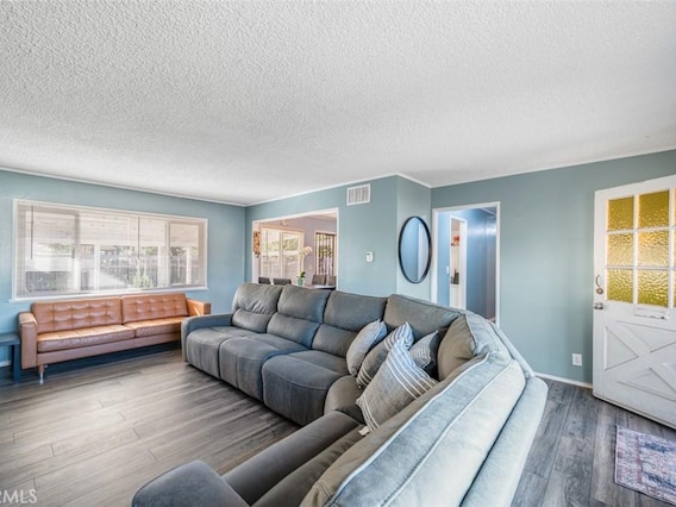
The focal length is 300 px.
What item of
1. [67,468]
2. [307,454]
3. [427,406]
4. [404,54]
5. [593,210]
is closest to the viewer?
[427,406]

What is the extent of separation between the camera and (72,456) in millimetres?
2050

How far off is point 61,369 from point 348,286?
12.3 feet

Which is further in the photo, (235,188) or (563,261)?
(235,188)

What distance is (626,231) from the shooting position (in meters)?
2.95

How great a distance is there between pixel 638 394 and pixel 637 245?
135 cm

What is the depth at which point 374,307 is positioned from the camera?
281cm

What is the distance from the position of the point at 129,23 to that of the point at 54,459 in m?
2.72

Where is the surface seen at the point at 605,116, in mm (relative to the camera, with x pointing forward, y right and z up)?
(2328, 2040, 1050)

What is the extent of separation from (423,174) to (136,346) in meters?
4.49

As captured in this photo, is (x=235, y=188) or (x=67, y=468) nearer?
(x=67, y=468)

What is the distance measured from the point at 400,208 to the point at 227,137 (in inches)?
89.3

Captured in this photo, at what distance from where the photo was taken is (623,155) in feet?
10.4

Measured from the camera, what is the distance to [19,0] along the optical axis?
1.29m

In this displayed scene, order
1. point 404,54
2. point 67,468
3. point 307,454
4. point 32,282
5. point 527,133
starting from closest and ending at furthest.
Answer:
point 307,454 → point 404,54 → point 67,468 → point 527,133 → point 32,282

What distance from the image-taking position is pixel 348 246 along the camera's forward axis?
14.8 ft

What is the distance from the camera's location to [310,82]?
6.26 feet

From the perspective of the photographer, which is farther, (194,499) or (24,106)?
(24,106)

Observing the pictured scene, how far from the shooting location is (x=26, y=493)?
172cm

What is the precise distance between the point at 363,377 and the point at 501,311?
265cm

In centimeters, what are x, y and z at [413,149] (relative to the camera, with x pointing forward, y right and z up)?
(309, 77, 106)

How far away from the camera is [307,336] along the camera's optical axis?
10.3ft

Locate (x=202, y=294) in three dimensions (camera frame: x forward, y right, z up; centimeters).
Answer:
(574, -259, -79)
